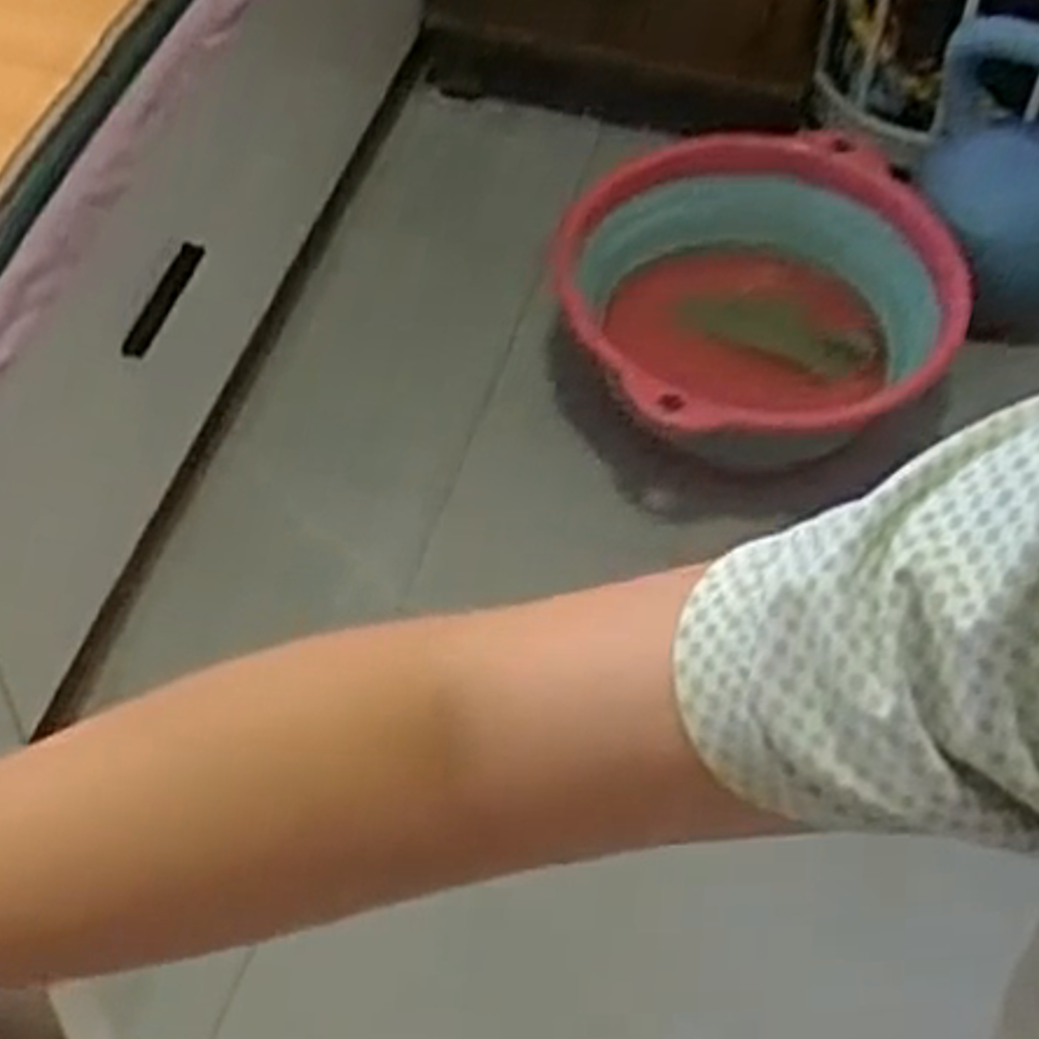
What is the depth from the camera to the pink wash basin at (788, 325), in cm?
146.1
